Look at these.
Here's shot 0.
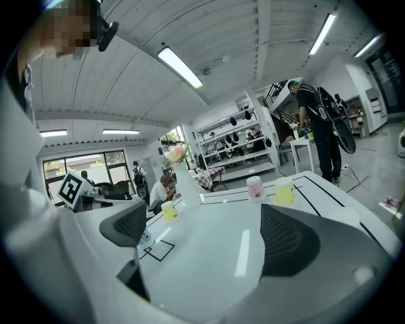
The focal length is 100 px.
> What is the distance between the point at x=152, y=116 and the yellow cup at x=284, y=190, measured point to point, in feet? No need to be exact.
12 feet.
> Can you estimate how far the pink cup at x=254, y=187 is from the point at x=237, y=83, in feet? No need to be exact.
11 feet.
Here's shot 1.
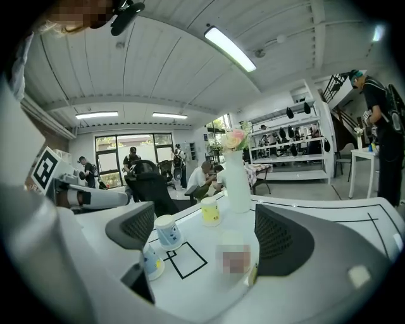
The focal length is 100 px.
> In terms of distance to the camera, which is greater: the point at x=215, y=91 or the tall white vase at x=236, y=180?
The point at x=215, y=91.
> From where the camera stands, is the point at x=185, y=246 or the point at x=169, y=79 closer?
The point at x=185, y=246.
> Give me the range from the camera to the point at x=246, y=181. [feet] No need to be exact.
1 foot.
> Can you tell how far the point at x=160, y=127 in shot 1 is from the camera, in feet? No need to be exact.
14 feet.
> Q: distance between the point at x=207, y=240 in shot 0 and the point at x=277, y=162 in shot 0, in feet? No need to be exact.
10 feet.
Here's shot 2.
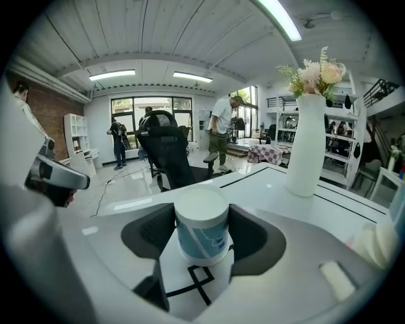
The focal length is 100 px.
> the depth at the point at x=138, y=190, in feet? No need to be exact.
5 feet.
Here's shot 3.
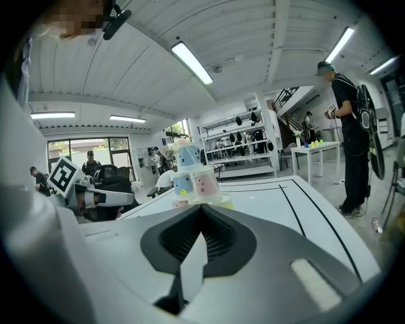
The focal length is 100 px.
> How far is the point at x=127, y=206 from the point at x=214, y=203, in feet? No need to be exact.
3 feet.
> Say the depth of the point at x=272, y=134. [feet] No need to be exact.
8 feet.
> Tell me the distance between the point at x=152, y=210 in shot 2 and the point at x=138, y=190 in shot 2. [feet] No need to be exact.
7 feet.
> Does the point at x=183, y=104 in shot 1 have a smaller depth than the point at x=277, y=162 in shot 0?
No.
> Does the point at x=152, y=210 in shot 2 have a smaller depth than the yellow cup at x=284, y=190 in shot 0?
Yes.
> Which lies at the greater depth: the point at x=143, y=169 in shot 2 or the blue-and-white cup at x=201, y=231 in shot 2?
The point at x=143, y=169 in shot 2.
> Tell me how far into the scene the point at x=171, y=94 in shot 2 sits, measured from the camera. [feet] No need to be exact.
12 feet.
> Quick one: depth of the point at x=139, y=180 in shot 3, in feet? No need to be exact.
13 feet.
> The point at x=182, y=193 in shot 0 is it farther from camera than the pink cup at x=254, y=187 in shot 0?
Yes.
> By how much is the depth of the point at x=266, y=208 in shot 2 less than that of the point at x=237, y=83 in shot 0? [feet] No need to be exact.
8 feet.
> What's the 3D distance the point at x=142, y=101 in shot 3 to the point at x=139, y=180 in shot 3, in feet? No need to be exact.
11 feet.
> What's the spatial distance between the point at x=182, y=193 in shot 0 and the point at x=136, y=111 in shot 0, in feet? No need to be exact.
10 feet.
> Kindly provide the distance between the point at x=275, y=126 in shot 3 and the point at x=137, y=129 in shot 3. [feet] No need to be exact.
22 feet.
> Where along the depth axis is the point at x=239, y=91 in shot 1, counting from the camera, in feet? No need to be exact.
8 feet.
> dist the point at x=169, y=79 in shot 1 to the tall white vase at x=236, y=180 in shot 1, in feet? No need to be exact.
8 feet.
